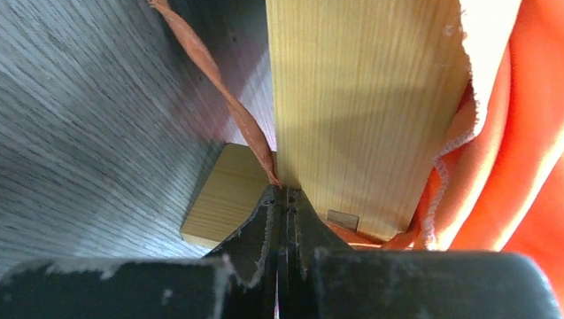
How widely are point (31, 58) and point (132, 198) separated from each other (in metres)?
0.064

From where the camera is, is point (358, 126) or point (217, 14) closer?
point (358, 126)

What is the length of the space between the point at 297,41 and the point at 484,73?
0.147ft

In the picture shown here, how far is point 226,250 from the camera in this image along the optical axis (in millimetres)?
89

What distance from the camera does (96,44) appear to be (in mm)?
109

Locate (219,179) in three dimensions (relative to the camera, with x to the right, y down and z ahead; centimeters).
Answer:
(-3.4, 1.1, 20.7)

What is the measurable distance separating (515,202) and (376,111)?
4.6 centimetres

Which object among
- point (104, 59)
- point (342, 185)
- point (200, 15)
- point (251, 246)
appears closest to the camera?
point (251, 246)

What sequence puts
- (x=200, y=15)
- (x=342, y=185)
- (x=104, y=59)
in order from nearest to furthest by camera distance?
(x=104, y=59) < (x=342, y=185) < (x=200, y=15)

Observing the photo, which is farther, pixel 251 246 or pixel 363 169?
pixel 363 169

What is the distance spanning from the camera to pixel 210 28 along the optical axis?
173mm

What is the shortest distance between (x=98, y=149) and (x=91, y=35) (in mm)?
34

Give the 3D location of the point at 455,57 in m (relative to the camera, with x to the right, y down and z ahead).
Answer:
(0.041, -0.024, 0.087)

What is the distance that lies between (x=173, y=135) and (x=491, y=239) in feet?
0.406

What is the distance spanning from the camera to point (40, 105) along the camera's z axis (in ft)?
0.310

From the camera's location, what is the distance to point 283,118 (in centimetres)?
12.0

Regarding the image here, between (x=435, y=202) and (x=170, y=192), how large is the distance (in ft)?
0.362

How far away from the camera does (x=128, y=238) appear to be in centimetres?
14.5

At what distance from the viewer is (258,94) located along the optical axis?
0.263 meters

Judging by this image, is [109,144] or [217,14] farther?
[217,14]

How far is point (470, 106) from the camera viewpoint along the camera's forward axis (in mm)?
91

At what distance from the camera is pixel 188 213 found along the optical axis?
191 mm

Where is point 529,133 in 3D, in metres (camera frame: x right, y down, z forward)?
(0.063, -0.007, 0.094)
